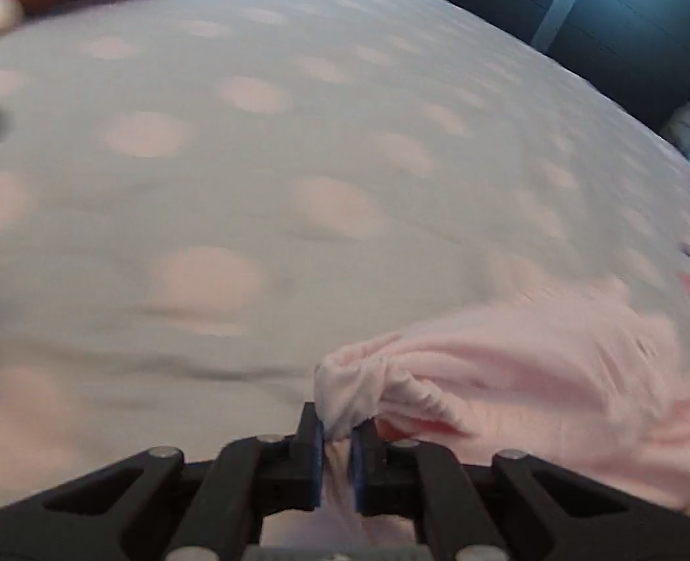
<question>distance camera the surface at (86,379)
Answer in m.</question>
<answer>The surface at (86,379) sits about 0.234 metres away.</answer>
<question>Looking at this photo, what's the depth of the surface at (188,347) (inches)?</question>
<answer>10.7 inches from the camera.</answer>
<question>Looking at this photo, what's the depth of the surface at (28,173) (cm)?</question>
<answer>About 31.4 centimetres from the camera.</answer>
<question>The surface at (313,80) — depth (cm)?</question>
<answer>Maybe 56.9 centimetres.</answer>
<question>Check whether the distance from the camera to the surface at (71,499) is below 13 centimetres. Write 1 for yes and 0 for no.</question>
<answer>1</answer>
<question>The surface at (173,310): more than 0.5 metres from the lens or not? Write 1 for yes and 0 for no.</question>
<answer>0</answer>
